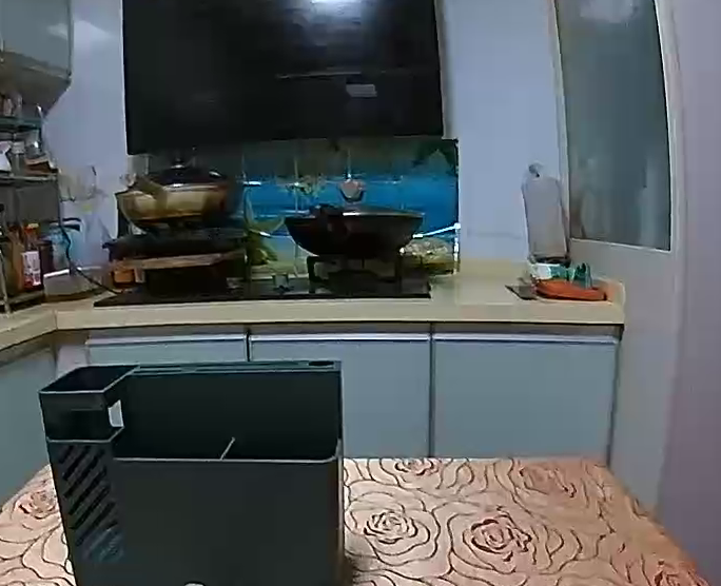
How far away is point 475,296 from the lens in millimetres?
1375

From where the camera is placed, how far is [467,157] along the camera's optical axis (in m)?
1.762

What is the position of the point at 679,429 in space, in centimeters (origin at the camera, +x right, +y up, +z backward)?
(53.3, -19.5, -96.7)

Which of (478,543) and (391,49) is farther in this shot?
(391,49)

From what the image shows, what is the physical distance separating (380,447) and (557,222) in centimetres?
78.8

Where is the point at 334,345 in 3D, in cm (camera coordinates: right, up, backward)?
(-5.1, -10.2, -127.3)

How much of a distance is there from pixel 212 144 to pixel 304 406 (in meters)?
1.379

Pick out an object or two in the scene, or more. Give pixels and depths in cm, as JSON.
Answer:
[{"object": "dark utensil holder", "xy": [202, 487], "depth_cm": 40.9}, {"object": "rose-patterned table", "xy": [487, 552], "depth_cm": 49.4}]

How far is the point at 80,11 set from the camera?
1773 mm

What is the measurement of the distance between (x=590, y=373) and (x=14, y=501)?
105.9 cm

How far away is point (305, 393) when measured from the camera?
44.4cm

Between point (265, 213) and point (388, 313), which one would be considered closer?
point (388, 313)

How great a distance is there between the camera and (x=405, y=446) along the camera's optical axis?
1.287m

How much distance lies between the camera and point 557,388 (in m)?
1.252

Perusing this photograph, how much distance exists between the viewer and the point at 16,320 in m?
1.232

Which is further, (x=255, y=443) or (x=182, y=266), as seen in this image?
(x=182, y=266)

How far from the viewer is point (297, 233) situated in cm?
149.0

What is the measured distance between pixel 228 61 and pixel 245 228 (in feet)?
1.523
